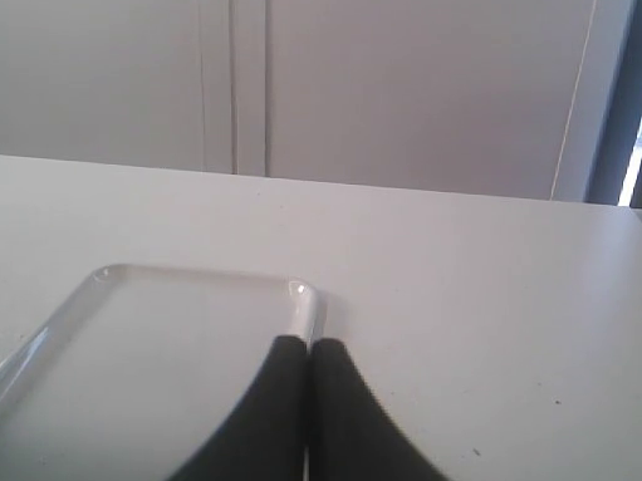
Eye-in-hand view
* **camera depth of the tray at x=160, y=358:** 0.440 m.
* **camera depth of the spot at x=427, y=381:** 0.431 m.
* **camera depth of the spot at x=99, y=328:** 0.469 m.
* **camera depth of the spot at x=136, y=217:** 0.654 m.
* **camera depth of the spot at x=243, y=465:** 0.077 m.
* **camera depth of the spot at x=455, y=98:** 0.923 m.
